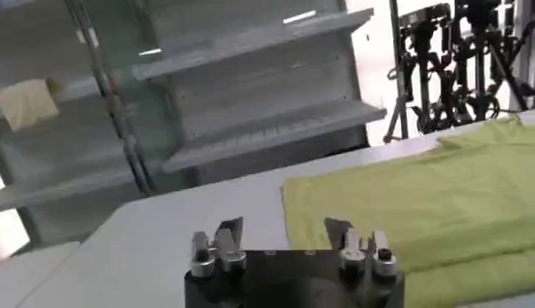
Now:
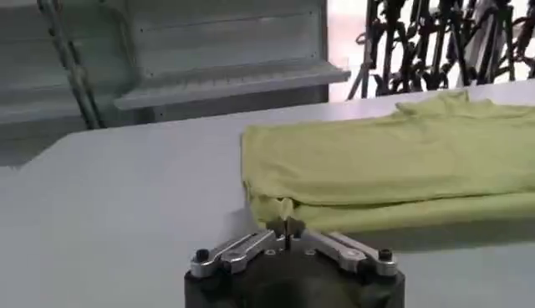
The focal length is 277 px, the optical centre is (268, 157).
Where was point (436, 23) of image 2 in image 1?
[472, 46]
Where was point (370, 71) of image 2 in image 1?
[408, 104]
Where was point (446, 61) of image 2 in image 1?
[492, 82]
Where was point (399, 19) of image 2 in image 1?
[430, 50]
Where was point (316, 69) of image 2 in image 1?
[349, 111]
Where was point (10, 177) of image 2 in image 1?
[72, 252]
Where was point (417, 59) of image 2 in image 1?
[457, 84]
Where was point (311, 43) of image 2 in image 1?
[341, 85]
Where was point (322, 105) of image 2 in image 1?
[361, 151]
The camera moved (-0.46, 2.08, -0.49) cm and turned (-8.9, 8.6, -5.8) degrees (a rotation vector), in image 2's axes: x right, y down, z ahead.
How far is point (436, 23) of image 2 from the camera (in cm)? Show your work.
Match in image 1: (472, 46)
Lens distortion: small
With the camera's turn undone = (472, 46) rotated by (8.9, -8.6, 5.8) degrees = (436, 26)
Disparity in y = 26 - 23 = 3 px, too small to triangulate
Depth by eye ≈ 115.0 cm
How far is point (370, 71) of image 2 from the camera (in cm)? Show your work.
Match in image 1: (408, 104)
Lens distortion: small
With the camera's turn undone = (408, 104) rotated by (8.9, -8.6, 5.8) degrees = (370, 75)
Disparity in y = 75 - 71 = 4 px, too small to triangulate
Depth by eye ≈ 129.1 cm
